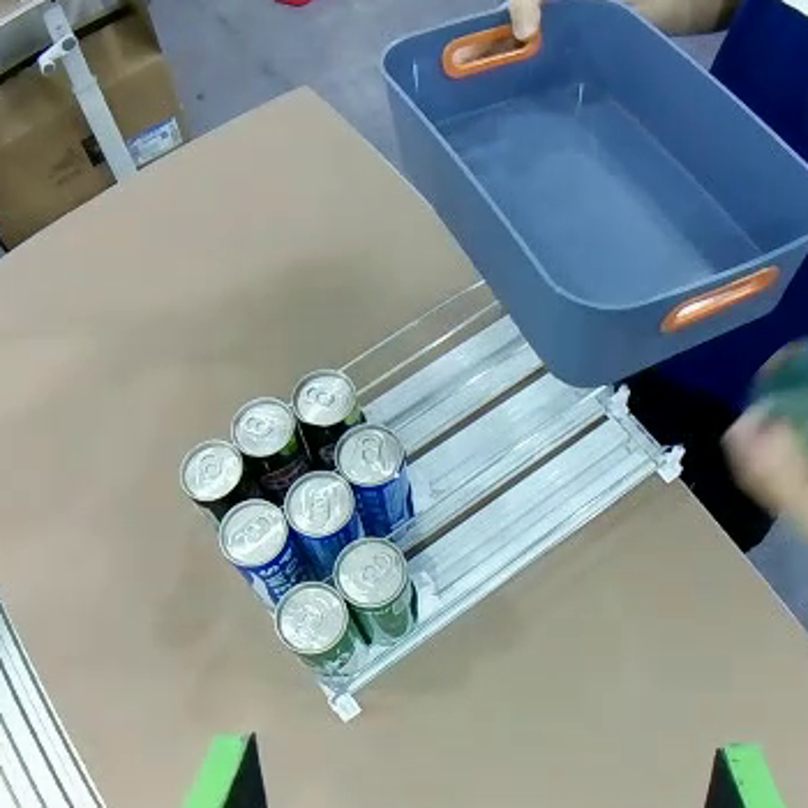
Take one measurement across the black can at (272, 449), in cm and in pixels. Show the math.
Physical size ~ 4.9 cm
Opposite edges: (244, 462), (301, 436)
Size in the image = sqrt((301 - 244)**2 + (462 - 436)**2) = 63 px
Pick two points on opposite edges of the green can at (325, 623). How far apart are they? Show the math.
Physical size ~ 4.8 cm
Opposite edges: (296, 653), (345, 604)
Size in the image = sqrt((345 - 296)**2 + (653 - 604)**2) = 69 px
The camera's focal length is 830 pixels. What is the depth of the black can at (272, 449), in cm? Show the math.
Depth = focal length * physical size / size in the image = 830 * 4.9 / 63 = 64.6 cm
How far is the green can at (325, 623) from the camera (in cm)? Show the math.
Depth = focal length * physical size / size in the image = 830 * 4.8 / 69 = 57.7 cm
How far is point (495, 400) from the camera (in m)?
0.782
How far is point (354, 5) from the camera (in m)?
2.204
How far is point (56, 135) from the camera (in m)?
1.688
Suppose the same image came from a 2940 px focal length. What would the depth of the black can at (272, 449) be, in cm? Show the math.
Depth = focal length * physical size / size in the image = 2940 * 4.9 / 63 = 228.7 cm
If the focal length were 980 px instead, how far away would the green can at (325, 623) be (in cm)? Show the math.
Depth = focal length * physical size / size in the image = 980 * 4.8 / 69 = 68.2 cm
